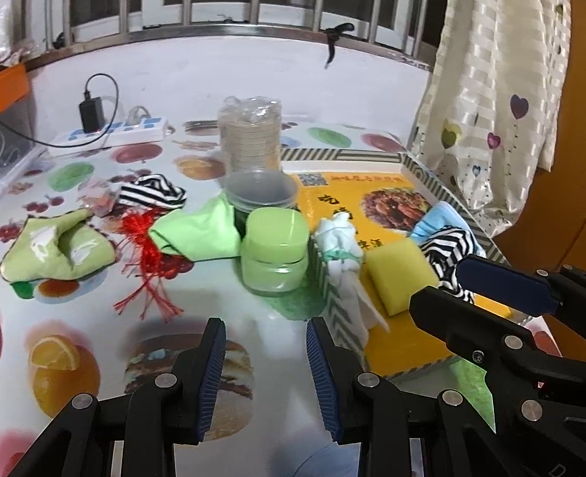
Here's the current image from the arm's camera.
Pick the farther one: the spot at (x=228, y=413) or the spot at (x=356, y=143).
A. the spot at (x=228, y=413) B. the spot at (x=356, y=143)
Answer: B
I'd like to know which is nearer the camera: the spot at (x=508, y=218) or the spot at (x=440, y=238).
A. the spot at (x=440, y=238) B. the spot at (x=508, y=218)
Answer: A
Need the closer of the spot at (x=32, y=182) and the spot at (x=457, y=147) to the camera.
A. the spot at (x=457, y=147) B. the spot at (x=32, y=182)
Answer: B
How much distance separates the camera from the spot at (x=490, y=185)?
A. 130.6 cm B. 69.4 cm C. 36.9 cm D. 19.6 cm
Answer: B
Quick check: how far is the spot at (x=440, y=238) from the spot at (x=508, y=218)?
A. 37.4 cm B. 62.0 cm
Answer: B
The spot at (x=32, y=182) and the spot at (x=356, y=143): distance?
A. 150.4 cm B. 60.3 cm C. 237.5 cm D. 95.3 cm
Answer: B
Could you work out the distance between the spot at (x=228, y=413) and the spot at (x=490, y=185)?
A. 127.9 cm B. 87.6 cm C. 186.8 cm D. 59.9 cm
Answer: B
